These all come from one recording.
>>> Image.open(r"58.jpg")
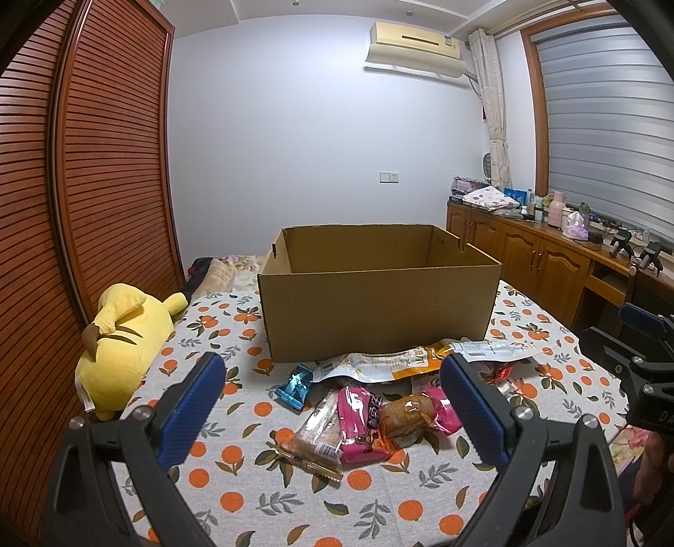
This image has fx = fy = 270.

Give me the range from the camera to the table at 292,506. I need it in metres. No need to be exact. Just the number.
0.16

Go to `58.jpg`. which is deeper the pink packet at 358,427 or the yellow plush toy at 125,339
yellow plush toy

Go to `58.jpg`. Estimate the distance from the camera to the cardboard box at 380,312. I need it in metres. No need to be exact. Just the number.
0.32

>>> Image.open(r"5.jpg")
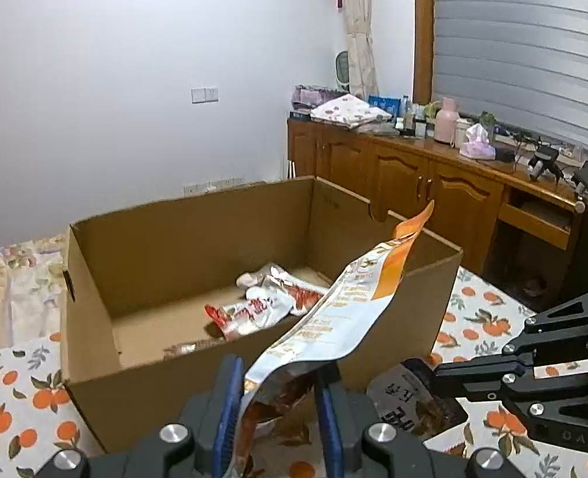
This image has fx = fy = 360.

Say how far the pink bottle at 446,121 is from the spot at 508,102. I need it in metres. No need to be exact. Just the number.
0.38

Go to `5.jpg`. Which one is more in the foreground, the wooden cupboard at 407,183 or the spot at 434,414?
spot at 434,414

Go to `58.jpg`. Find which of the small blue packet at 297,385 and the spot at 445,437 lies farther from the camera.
small blue packet at 297,385

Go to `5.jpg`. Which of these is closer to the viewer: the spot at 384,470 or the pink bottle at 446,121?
spot at 384,470

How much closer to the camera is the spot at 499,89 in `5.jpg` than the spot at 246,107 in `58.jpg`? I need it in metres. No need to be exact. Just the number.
0.26

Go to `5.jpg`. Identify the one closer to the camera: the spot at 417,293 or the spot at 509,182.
spot at 417,293

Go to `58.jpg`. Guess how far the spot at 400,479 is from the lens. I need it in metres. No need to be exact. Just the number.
0.18

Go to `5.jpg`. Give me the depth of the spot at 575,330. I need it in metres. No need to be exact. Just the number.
0.15

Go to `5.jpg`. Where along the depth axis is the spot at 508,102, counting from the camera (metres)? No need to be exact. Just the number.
1.52

